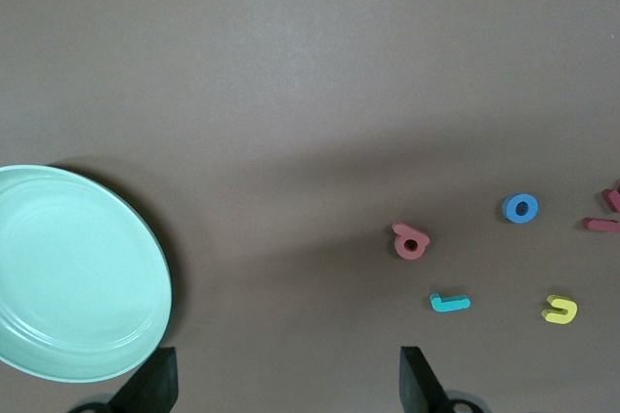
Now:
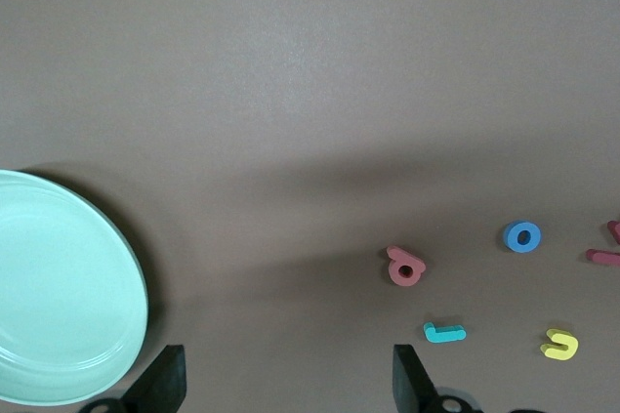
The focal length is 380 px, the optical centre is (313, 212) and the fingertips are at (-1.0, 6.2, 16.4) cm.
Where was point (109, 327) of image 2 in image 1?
[136, 309]
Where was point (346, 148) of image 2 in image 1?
[350, 131]
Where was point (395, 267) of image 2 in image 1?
[401, 241]
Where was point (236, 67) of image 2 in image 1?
[243, 59]
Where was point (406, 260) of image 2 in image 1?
[411, 235]
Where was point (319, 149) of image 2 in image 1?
[325, 133]
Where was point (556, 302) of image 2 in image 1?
[555, 269]
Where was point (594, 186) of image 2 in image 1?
[587, 157]
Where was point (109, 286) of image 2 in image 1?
[134, 271]
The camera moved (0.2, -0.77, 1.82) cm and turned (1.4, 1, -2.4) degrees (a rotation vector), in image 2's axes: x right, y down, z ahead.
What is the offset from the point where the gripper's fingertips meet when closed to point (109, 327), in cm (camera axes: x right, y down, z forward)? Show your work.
In image 1: (136, 309)
Lens distortion: small
Corrected for the turn = (136, 309) rotated by (-1.4, -1, 2.4) degrees = (123, 312)
Disparity in y = 312 - 327 = -15 px
Pixels from centre = 312 - 212 = 100 px
Depth = (focal length * move down - pixels from centre * move ahead) / disparity = (380 * (-0.77) - 100 * 1.82) / (-15) = (-292.6 - 182) / (-15) = -474.6 / (-15) = 31.6 cm
Right of the camera: about -17.1 cm
Down from the camera: about 9.7 cm
Offset = (right, down, depth) - fingertips = (-17.1, 9.7, 31.6) - (-1.0, 6.2, 16.4) = (-16.1, 3.5, 15.2) cm
Between the fingers? no
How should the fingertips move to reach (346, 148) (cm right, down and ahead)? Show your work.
In image 1: (350, 131)
Lens distortion: small
Corrected for the turn = (350, 131) rotated by (-1.4, -1, 2.4) degrees = (346, 142)
Disparity in y = 142 - 148 = -6 px, too small to triangulate
Depth: about 27.7 cm
Right of the camera = (x - centre x) * depth / focal length = (346 - 313) * 27.7 / 380 = 2.4 cm
Down from the camera = (y - centre y) * depth / focal length = (148 - 212) * 27.7 / 380 = -4.7 cm
Offset = (right, down, depth) - fingertips = (2.4, -4.7, 27.7) - (-1.0, 6.2, 16.4) = (3.4, -10.9, 11.3) cm
Between the fingers? no
